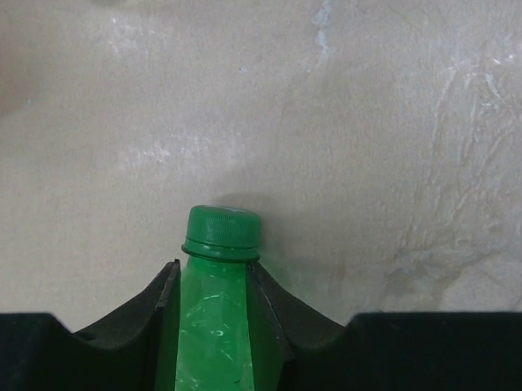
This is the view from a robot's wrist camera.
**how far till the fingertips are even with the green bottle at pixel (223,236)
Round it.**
approx. 1 centimetre

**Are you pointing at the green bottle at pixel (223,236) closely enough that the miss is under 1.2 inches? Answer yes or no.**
yes

